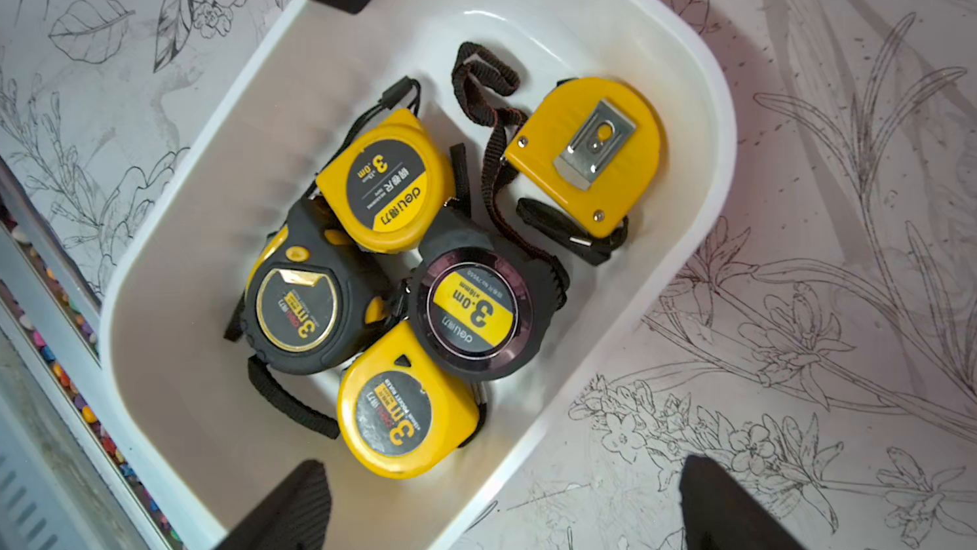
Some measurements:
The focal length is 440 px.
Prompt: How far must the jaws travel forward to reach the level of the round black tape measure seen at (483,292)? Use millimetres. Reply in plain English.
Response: Measured along the approach axis, the fingertips are short of the round black tape measure seen at (483,292) by 93 mm.

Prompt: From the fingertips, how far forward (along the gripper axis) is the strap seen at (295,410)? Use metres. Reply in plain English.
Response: The gripper's remaining advance to be level with the strap seen at (295,410) is 0.101 m.

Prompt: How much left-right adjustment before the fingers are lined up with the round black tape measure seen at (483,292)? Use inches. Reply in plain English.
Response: The arm's lateral step to align the jaws with the round black tape measure seen at (483,292) is 0.4 in to the left.

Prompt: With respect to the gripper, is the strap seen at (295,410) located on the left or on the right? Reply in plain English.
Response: To reach the strap seen at (295,410), the hand has to go left.

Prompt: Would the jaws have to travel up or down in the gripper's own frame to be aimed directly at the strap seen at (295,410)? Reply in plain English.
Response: In the end effector's frame, the vertical direction toward the strap seen at (295,410) is down.

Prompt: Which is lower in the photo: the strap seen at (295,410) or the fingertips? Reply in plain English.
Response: The fingertips are lower in the photo.

